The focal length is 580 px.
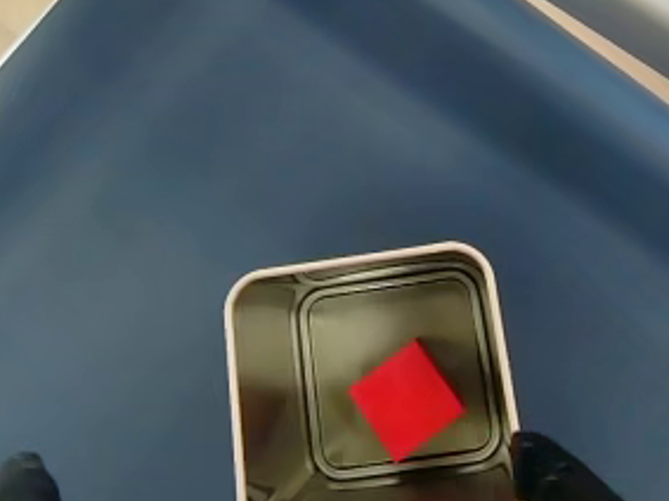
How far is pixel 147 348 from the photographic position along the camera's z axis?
0.236 metres

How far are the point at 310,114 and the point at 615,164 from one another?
11.9cm

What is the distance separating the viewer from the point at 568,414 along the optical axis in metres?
0.208

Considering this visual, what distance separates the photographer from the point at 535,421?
0.688ft

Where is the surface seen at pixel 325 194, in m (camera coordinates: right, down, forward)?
(-0.003, -0.021, 0.226)

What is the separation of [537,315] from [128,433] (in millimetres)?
161

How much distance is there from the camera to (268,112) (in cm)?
23.1

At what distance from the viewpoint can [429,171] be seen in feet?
0.720

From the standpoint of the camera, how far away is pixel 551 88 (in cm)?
21.2

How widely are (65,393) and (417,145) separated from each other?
0.166 meters

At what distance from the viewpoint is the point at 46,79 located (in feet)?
0.805

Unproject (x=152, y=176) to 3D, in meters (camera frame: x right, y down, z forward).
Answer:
(-0.071, -0.030, 0.238)

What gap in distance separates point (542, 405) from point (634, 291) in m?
0.054

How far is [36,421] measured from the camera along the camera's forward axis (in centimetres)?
24.3

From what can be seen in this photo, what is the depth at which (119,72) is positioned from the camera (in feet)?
0.791

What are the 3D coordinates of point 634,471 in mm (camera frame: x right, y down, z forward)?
(108, 80, 203)

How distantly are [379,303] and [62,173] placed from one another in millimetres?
138

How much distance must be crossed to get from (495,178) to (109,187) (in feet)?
0.496
